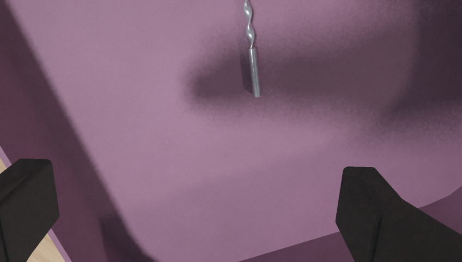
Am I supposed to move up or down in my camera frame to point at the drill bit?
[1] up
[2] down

1

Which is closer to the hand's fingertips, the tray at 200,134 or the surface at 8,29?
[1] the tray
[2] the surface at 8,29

1

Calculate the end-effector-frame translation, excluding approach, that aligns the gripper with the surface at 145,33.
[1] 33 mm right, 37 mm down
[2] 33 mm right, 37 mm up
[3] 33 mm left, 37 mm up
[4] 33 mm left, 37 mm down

3

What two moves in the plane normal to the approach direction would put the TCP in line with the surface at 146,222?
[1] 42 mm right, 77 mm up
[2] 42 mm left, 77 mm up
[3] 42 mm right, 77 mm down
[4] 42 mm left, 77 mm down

4

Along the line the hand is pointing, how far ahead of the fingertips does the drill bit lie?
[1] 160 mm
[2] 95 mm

2

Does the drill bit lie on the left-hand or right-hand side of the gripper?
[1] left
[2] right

2

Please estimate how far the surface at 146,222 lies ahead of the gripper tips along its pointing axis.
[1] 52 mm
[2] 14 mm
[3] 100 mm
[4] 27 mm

3

